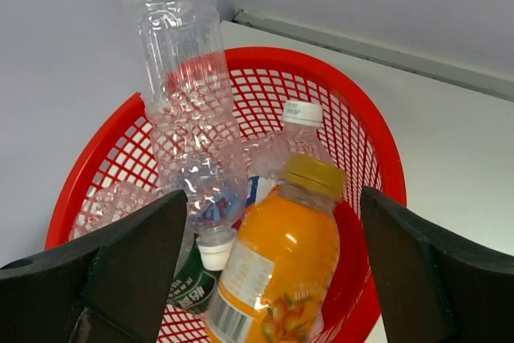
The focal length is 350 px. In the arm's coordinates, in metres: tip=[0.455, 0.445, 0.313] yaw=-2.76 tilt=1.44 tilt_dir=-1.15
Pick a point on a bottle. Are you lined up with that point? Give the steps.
Bottle: pixel (260, 316)
Going straight down, the gripper lands at: (308, 240)
Error right in the picture ≈ -0.028 m
Error up in the picture ≈ -0.038 m
Picture right, in the arm's axes = (cos(yaw), sin(yaw)) = (cos(-2.76), sin(-2.76)) = (-0.928, -0.372)
Picture up, in the arm's axes = (-sin(yaw), cos(yaw)) = (0.372, -0.928)
Move = error right × picture right + error up × picture up = -0.028 × (-0.928, -0.372) + (-0.038) × (0.372, -0.928) = (0.012, 0.046) m
New position = tip + move = (0.455, 0.445) + (0.012, 0.046) = (0.467, 0.491) m
Distance to move = √(0.012² + 0.046²) = 0.048 m
Lined up (within 0.02 m)? 0.048 ≥ 0.02, so no
